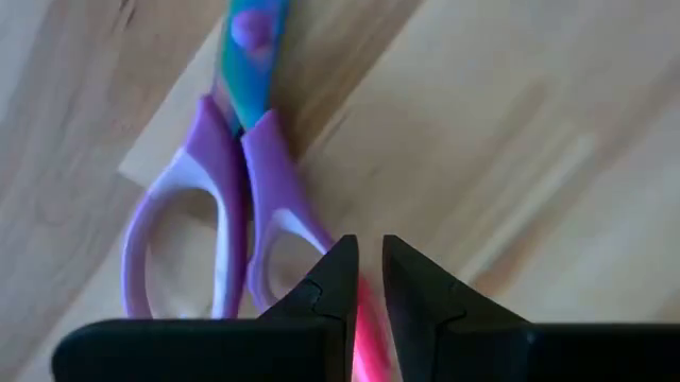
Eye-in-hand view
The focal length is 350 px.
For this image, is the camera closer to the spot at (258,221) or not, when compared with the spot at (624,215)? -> yes
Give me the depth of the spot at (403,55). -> 0.114 metres
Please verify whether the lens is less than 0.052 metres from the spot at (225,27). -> no
